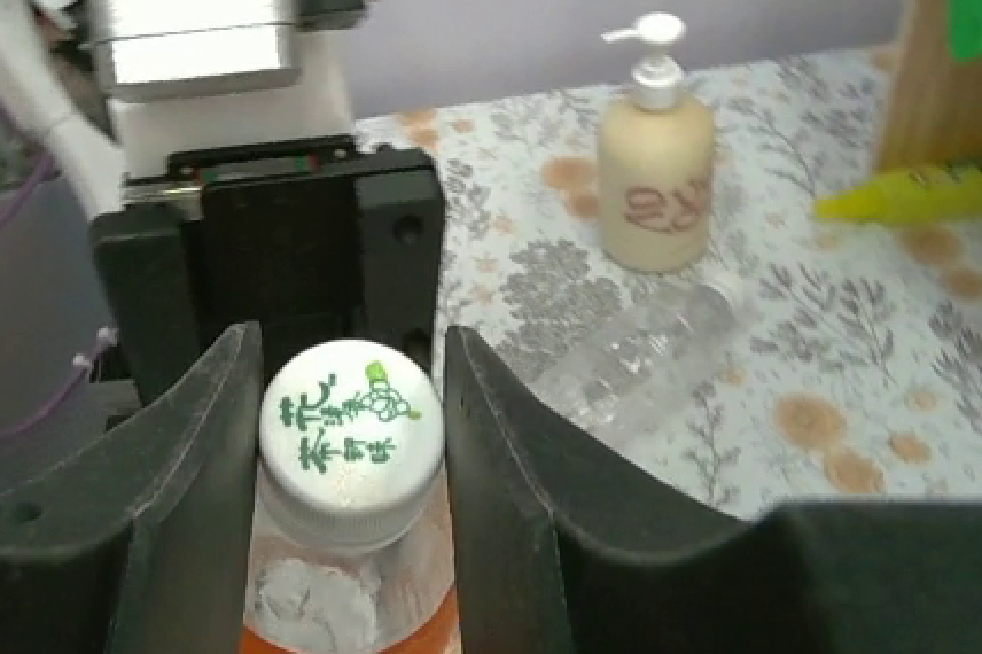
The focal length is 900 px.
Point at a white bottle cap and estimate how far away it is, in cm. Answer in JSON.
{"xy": [352, 425], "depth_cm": 13.6}
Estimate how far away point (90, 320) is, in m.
0.737
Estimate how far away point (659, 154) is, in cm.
58.3
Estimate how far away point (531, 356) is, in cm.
62.5
